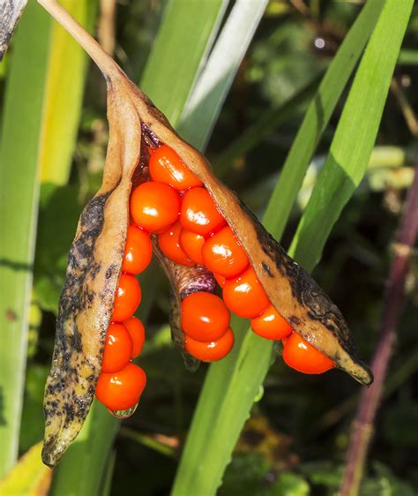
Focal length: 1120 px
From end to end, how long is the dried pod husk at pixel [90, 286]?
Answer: About 0.051 m, I think.
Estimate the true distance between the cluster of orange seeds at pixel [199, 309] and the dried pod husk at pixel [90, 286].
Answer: Looks like 0.020 m.
